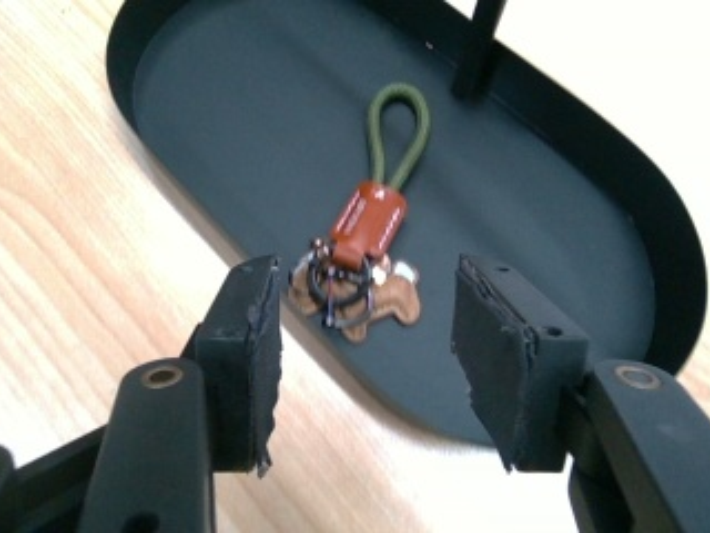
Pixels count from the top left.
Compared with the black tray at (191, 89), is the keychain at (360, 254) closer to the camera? Yes
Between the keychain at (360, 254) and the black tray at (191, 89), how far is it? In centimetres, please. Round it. It's about 13 centimetres.
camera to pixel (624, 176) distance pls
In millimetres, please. About 221 millimetres.
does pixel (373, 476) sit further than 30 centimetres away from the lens No
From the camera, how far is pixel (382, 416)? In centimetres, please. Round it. Around 20 centimetres.
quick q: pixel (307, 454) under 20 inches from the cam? Yes
